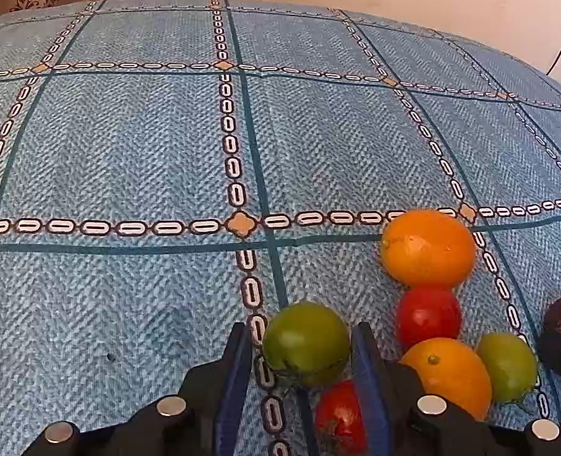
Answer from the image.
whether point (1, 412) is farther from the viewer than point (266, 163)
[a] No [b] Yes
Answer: a
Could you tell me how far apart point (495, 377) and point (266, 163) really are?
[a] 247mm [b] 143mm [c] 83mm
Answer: b
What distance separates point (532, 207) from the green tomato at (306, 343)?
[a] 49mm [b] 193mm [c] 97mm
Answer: b
